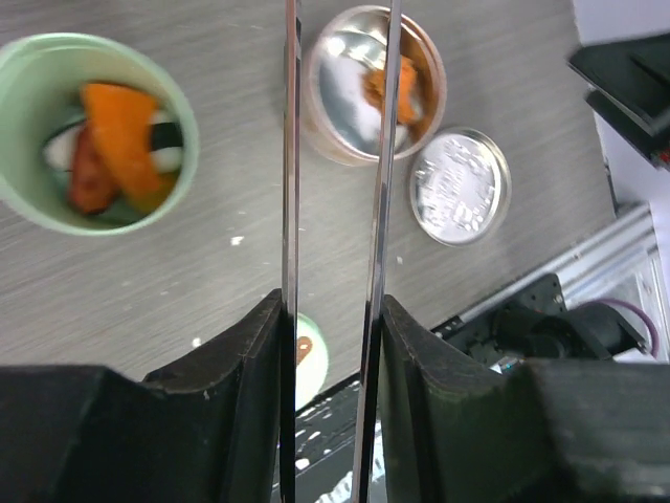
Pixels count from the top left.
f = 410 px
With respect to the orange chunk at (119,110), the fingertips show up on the right side of the frame.
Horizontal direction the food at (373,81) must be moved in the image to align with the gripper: left.
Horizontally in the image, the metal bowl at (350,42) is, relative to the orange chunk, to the right.
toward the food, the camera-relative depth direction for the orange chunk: farther
